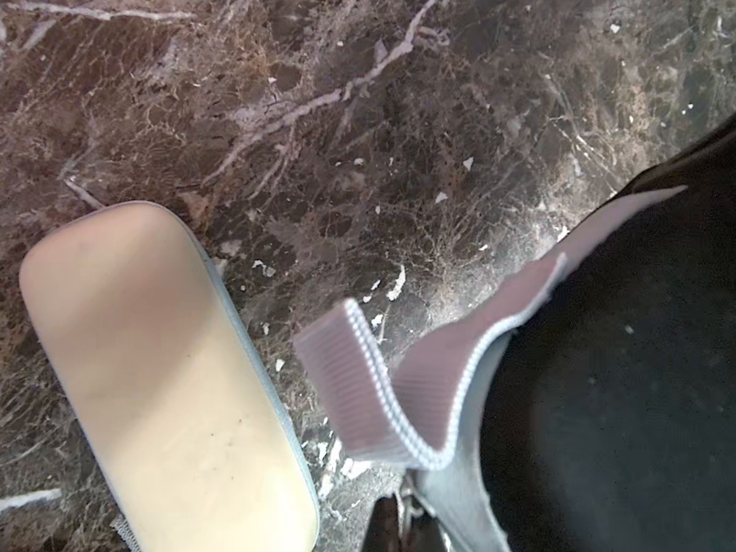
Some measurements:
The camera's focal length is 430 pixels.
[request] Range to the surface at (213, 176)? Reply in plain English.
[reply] From the lens, the surface at (213, 176) is about 9.6 inches away.
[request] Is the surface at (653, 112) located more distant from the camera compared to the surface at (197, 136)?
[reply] Yes
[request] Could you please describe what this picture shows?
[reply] A cream, rounded case with a grey edge lies on a dark marbled surface, next to a curled, ribbed pale strip and a large black object on the right.
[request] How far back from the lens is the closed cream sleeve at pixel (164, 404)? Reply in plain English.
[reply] In camera coordinates, the closed cream sleeve at pixel (164, 404) has a depth of 7.5 inches.
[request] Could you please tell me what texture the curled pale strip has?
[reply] Fine ribbed lines
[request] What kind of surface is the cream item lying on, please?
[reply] A dark brown and grey marble-look surface
